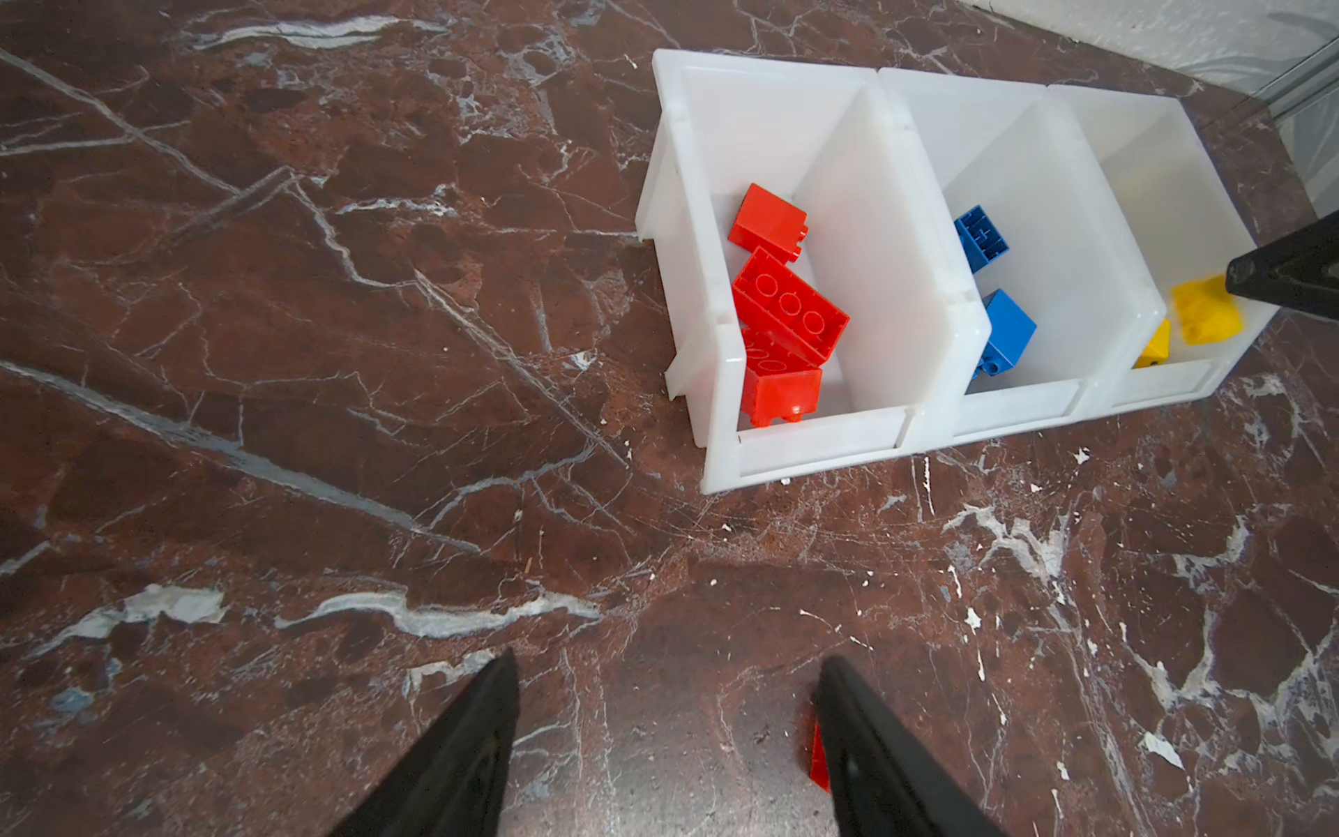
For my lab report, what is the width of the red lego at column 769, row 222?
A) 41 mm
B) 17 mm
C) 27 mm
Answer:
A
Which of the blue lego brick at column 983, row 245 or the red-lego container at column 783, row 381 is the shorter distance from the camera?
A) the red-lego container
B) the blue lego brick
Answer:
A
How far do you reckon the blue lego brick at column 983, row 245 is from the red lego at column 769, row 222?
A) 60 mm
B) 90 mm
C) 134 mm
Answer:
C
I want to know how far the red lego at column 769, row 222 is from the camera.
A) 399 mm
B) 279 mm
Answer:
B
